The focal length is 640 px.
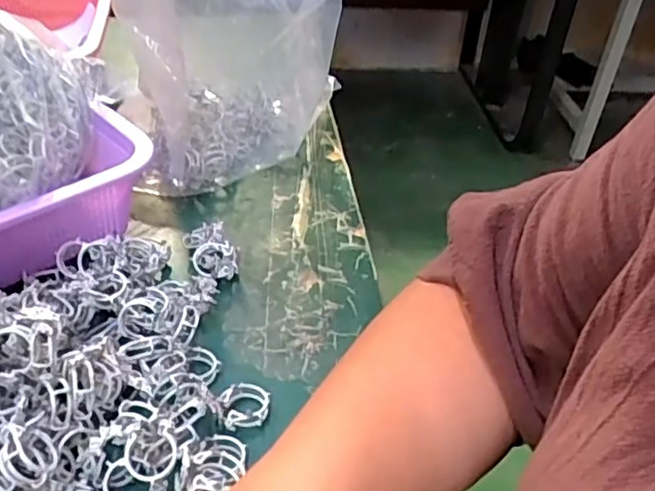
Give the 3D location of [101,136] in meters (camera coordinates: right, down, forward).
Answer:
(-0.163, -0.079, 0.462)

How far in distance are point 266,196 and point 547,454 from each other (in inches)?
12.92

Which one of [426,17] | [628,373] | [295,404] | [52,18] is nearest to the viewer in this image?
[628,373]

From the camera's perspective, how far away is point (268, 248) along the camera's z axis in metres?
0.464

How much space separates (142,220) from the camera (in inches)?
19.23

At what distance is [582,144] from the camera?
2190mm

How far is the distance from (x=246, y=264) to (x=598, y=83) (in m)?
2.106

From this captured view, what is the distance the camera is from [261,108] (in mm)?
560

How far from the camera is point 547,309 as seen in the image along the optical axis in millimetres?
281

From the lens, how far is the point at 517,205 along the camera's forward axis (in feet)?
1.030

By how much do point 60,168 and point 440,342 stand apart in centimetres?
26.4

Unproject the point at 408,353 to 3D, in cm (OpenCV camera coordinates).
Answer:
(3.8, 5.2, 30.5)

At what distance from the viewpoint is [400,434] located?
267 mm

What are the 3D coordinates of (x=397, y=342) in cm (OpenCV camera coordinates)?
(3.4, 4.7, 30.9)

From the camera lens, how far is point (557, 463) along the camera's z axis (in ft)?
0.744

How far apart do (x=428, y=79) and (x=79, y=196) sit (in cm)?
232.9

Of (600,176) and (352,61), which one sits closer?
(600,176)

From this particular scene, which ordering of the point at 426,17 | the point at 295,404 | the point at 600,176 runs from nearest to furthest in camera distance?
the point at 600,176
the point at 295,404
the point at 426,17

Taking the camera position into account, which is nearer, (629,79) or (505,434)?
(505,434)

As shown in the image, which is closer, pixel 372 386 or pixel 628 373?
pixel 628 373

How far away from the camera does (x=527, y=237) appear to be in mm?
298

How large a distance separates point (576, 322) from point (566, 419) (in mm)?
47

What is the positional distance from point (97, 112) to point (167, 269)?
125 mm
